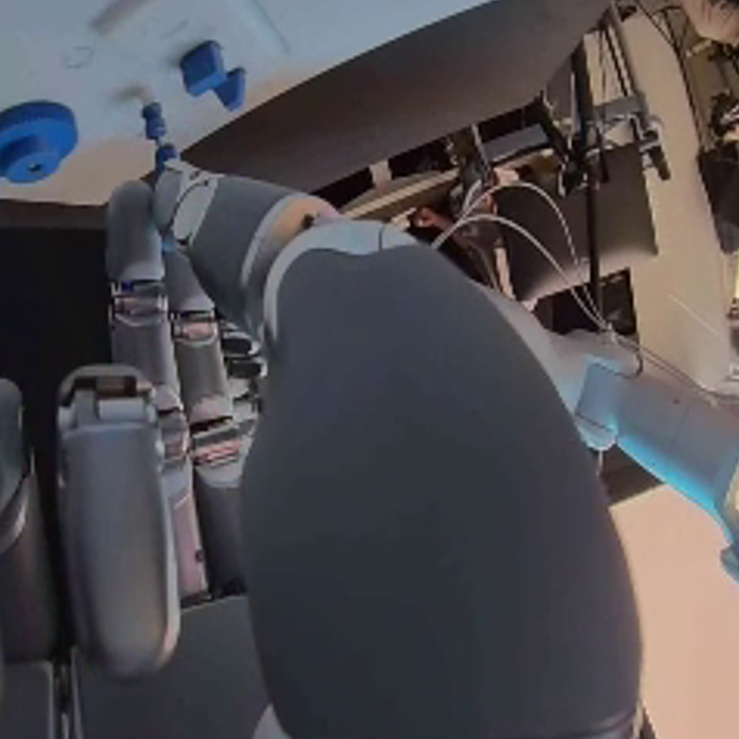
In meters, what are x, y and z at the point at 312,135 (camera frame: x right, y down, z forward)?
(-0.059, -0.211, 0.435)

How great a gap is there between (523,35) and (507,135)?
43.56 inches

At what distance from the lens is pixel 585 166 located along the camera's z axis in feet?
2.555

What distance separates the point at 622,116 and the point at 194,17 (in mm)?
1484

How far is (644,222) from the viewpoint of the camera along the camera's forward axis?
139.5 centimetres

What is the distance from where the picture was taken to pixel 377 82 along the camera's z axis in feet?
1.180

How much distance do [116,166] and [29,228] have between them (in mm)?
147

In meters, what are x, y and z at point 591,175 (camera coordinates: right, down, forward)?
(0.475, -0.312, 0.788)

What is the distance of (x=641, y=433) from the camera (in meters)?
0.462

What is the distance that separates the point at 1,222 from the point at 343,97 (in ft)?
1.129

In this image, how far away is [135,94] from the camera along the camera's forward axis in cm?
20.3

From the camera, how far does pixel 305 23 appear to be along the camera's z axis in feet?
0.693

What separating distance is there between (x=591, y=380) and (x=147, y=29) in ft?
1.738

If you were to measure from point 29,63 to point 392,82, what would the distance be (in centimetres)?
32.5

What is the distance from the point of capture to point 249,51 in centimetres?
21.4

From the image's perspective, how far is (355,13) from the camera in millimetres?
222

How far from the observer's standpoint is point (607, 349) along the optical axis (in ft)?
1.646

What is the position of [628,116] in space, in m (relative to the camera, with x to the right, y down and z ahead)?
(0.904, -0.653, 1.193)
